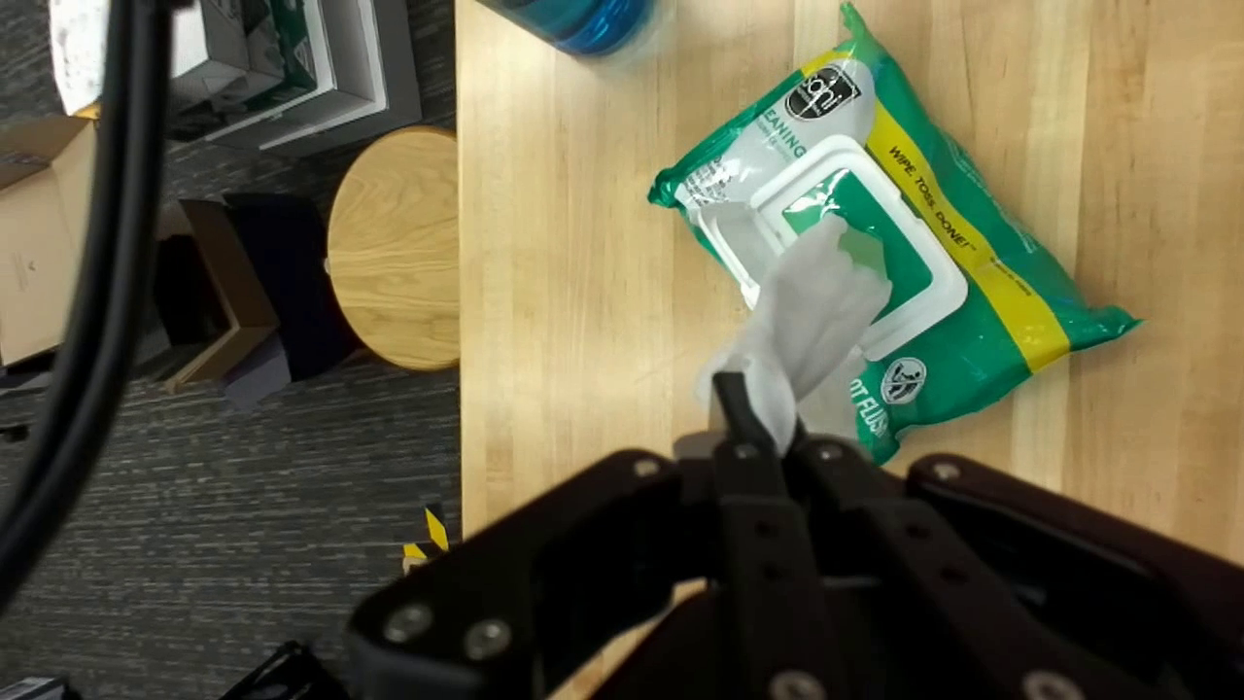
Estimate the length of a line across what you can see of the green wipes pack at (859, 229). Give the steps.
True size: about 21.4 cm
Endpoints: (749, 107), (1006, 392)
Size in the image = sqrt((1006 - 749)^2 + (392 - 107)^2) = 384 px
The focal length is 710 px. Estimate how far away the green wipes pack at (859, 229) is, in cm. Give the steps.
Distance from the camera = focal length * true size / size in the image = 710 * 21.4 / 384 = 39.6 cm
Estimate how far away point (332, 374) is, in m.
2.13
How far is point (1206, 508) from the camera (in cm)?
38.9
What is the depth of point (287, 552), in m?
2.30
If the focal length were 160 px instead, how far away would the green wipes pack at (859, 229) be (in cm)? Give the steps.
Distance from the camera = focal length * true size / size in the image = 160 * 21.4 / 384 = 8.9 cm
